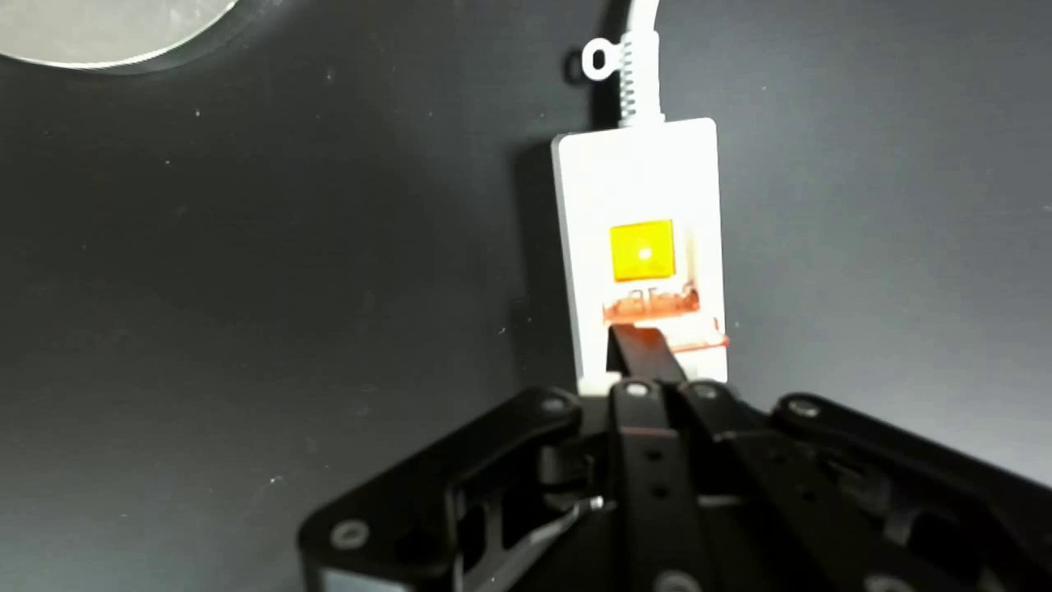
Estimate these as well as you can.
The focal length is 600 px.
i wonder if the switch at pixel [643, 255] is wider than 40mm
Nope.

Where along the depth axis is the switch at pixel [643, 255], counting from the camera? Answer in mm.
The scene depth at the switch at pixel [643, 255] is 197mm.

